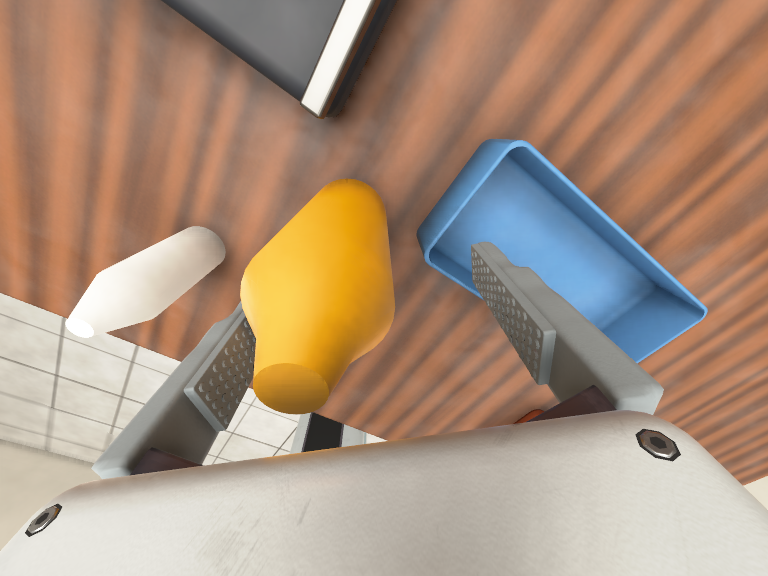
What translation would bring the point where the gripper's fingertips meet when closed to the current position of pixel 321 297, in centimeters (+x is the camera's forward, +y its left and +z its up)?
(-6.2, 1.3, -0.6)

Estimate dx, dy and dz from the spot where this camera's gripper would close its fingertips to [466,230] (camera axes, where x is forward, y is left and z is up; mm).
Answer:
(79, -74, 44)

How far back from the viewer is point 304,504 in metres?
0.04

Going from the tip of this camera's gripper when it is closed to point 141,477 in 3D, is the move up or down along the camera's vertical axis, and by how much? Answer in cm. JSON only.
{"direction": "down", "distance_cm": 3.7}

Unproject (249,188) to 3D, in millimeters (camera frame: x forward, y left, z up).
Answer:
(209, 102, 76)

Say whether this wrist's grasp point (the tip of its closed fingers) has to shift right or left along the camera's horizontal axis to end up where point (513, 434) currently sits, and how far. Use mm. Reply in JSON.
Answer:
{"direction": "right", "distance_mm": 26}

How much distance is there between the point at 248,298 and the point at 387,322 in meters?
0.05

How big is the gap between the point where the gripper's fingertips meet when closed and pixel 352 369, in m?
0.19

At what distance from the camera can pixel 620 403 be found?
56 millimetres

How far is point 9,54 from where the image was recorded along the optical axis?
0.551 ft

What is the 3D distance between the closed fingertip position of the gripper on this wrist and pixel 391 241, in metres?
0.09

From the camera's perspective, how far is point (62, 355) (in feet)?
4.35

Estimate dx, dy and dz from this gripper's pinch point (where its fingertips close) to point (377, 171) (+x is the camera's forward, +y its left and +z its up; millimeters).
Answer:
(58, -2, 84)

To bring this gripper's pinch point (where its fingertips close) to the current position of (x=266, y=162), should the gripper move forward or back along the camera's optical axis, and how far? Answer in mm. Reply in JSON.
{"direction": "forward", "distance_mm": 54}

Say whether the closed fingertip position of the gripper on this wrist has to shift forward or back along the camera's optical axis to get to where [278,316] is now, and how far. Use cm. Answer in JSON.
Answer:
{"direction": "back", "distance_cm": 6.7}

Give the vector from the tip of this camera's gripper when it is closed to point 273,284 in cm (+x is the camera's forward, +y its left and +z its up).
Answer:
(-5.9, 2.9, -0.2)

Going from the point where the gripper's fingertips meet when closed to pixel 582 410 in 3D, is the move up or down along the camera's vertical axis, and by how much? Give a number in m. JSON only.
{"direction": "down", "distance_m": 0.029}

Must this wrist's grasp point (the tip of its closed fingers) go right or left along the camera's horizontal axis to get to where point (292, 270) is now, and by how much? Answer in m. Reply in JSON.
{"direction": "left", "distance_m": 0.023}

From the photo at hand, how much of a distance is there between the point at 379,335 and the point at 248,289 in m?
0.05

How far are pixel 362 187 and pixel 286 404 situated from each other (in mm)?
153
